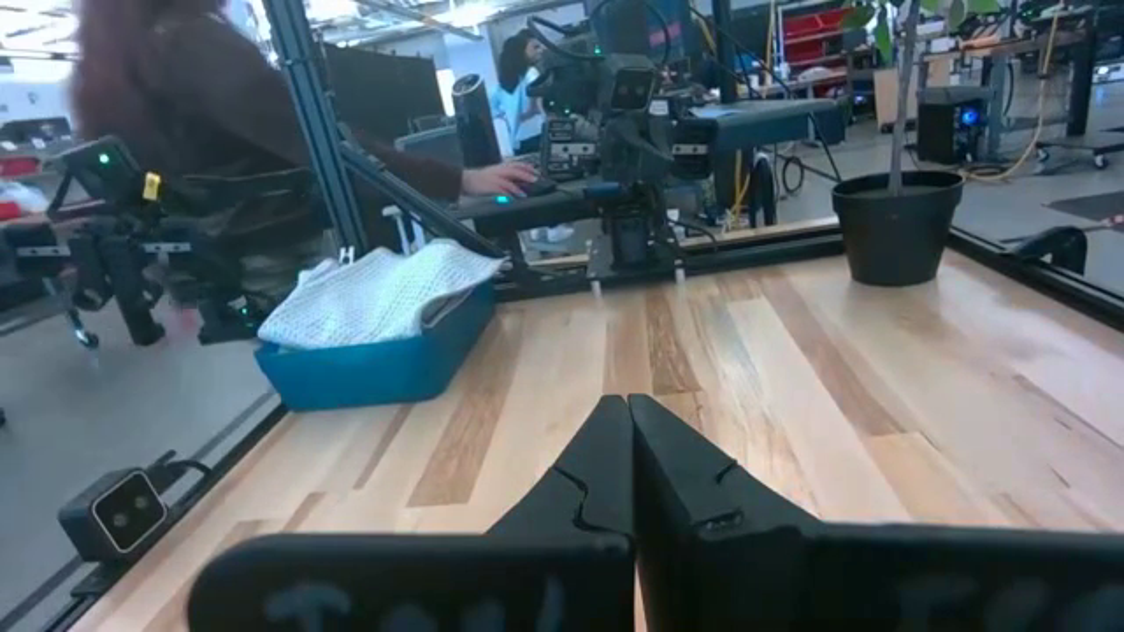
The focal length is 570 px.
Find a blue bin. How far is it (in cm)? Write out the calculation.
Location: (396, 371)
Edges: (278, 391), (479, 335)
Apparent size = √((479 - 278)² + (391 - 335)²) = 209 px
True size ≈ 20.9 cm
Distance from the camera = focal length · true size / apparent size = 570 · 20.9 / 209 = 57.0 cm
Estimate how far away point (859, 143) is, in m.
5.125
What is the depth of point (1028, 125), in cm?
452.7
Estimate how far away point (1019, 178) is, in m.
3.868
